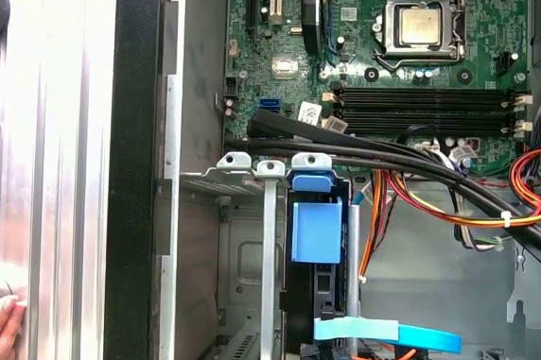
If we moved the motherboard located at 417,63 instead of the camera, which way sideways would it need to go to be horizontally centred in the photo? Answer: left
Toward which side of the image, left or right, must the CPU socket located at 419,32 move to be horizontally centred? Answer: left
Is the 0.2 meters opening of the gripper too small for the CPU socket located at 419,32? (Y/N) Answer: N.
